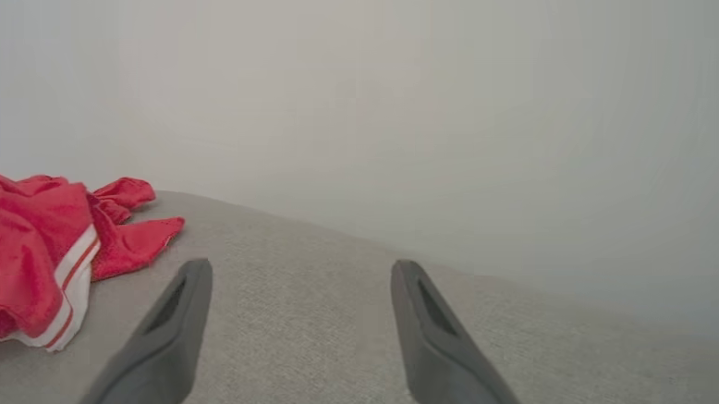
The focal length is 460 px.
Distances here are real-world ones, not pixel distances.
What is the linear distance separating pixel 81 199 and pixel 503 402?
0.422 meters

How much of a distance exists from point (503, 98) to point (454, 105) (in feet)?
0.160

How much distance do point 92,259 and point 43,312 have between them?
0.095 meters

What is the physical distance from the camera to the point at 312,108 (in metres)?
0.589

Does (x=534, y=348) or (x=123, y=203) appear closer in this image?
(x=534, y=348)

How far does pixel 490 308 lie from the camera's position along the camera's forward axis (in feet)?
0.951

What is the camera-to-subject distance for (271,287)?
327 millimetres

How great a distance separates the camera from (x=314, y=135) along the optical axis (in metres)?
0.604

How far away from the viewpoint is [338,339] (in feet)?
0.873

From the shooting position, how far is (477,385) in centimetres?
7.6

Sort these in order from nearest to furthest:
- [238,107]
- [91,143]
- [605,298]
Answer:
[605,298] → [238,107] → [91,143]

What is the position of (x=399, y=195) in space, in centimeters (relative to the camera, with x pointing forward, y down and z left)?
(57.2, -0.8, -4.8)

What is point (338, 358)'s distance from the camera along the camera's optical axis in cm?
25.2

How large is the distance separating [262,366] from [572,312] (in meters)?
0.184

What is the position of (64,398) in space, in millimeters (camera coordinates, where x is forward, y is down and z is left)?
(239, 115, 172)

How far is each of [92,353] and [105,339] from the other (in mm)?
13

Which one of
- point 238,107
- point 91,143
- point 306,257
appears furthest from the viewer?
point 91,143

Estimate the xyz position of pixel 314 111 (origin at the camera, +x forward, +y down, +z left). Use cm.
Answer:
(59.0, -11.7, 5.8)

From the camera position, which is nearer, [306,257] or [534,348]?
[534,348]

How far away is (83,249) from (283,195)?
356 mm

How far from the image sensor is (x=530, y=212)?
0.494 meters

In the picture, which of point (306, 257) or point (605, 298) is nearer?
point (306, 257)

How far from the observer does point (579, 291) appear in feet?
1.630
